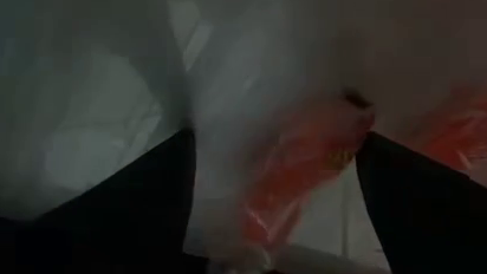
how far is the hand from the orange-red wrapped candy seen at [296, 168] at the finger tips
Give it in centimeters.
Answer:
0.8 cm
